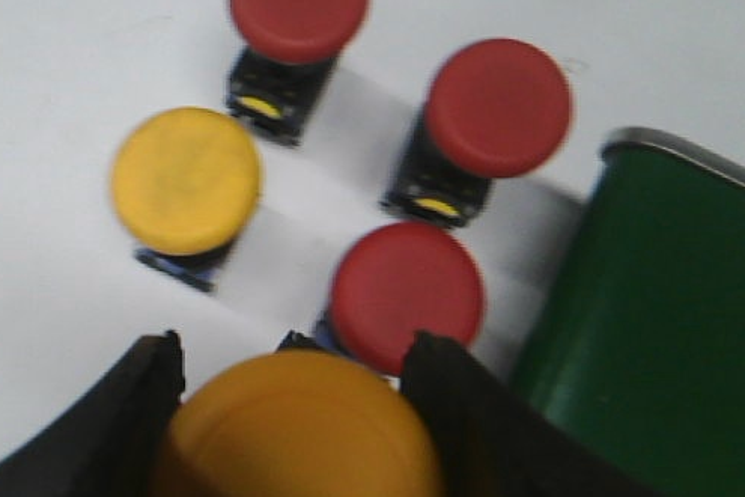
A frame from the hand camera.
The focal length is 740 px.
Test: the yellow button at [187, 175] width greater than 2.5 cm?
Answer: Yes
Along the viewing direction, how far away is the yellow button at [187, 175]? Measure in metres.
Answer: That's 0.182 m.
